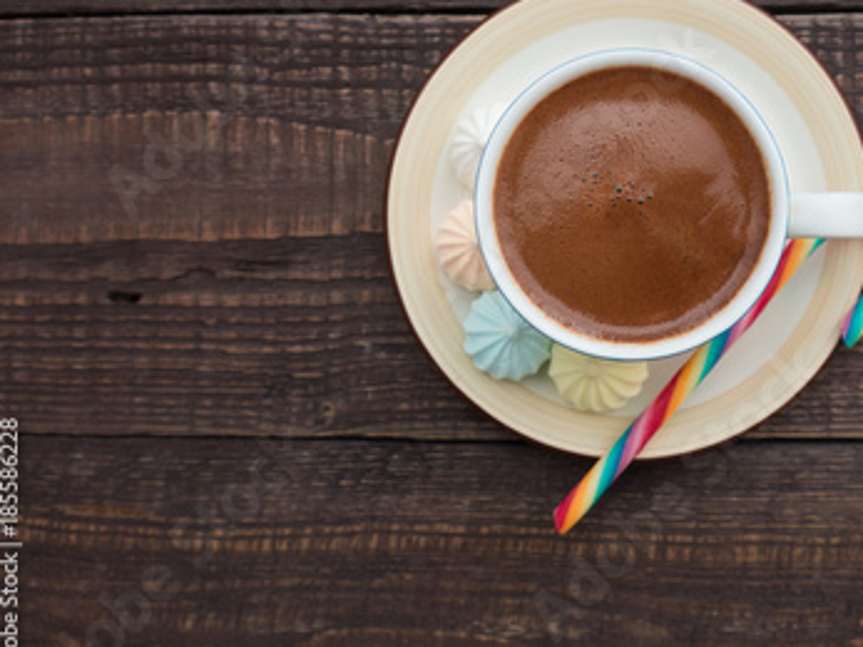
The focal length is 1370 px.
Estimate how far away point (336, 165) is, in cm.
48.4
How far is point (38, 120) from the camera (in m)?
0.492
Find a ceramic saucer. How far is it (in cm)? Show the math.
Location: (670, 31)
Edges: (521, 1), (759, 419)
Size in the image = √((759 - 521)² + (419 - 1)²) = 481 px
Actual size ≈ 15.2 cm
Depth = focal length · actual size / size in the image = 1370 · 15.2 / 481 = 43.3 cm
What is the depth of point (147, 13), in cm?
49.4
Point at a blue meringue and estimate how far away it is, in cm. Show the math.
Location: (503, 339)
Edges: (471, 309), (535, 372)
Size in the image = √((535 - 471)² + (372 - 309)²) = 90 px
Actual size ≈ 2.8 cm
Depth = focal length · actual size / size in the image = 1370 · 2.8 / 90 = 42.6 cm
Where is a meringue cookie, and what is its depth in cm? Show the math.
Location: (595, 379)
Edges: (550, 372), (640, 389)
Size in the image = √((640 - 550)² + (389 - 372)²) = 92 px
Actual size ≈ 2.9 cm
Depth = focal length · actual size / size in the image = 1370 · 2.9 / 92 = 43.2 cm
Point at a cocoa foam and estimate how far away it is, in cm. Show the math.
Location: (630, 205)
Edges: (498, 237), (764, 172)
Size in the image = √((764 - 498)² + (237 - 172)²) = 274 px
Actual size ≈ 8.2 cm
Depth = focal length · actual size / size in the image = 1370 · 8.2 / 274 = 41.0 cm
